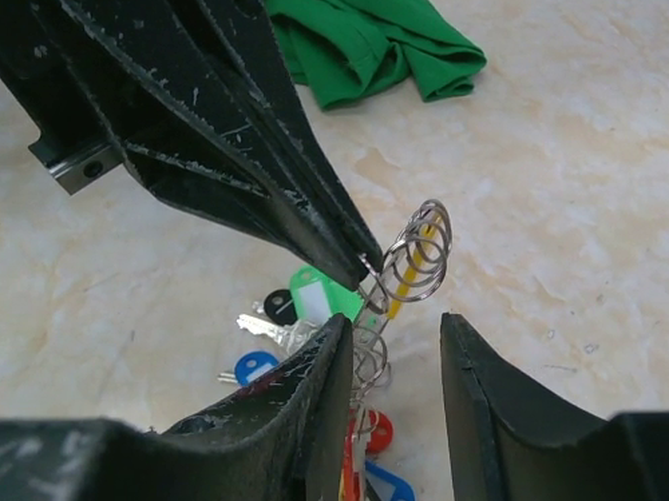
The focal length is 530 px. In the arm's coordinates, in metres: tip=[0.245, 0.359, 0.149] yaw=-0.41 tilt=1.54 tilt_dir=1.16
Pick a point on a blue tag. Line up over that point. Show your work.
Blue tag: at (394, 490)
Going straight down, the gripper lands at: (360, 466)
Gap right in the image ≈ 0.016 m
Gap up in the image ≈ -0.010 m
Image right, in the arm's axes = (cos(yaw), sin(yaw)) = (cos(-0.41), sin(-0.41)) = (0.917, -0.399)
Image up, in the arm's axes = (-sin(yaw), cos(yaw)) = (0.399, 0.917)
Move = gap right × image right + gap up × image up = 0.016 × (0.917, -0.399) + (-0.010) × (0.399, 0.917) = (0.011, -0.016) m
Goal = tip + move = (0.245, 0.359) + (0.011, -0.016) = (0.256, 0.343) m
Length of the move = √(0.011² + (-0.016)²) = 0.019 m
Lined up to begin with (within 0.02 m)? 0.019 < 0.02, so yes
